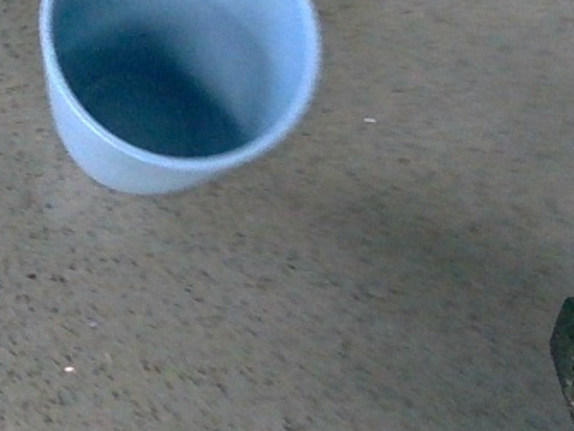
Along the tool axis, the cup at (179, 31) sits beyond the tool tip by 16.8 cm.
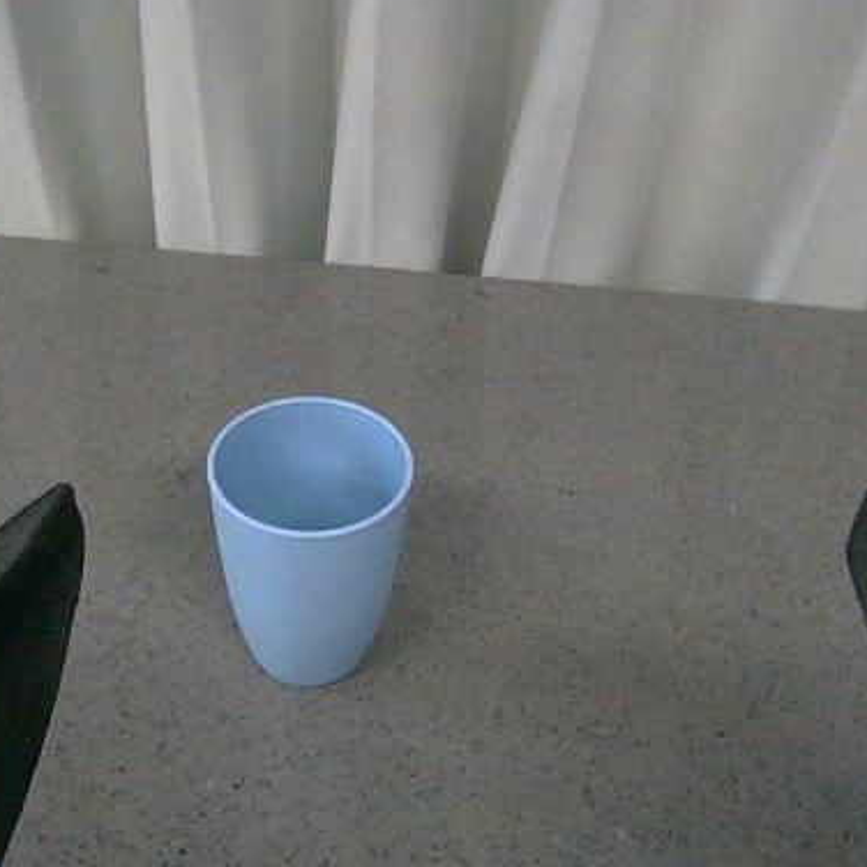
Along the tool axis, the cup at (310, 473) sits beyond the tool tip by 23.2 cm.
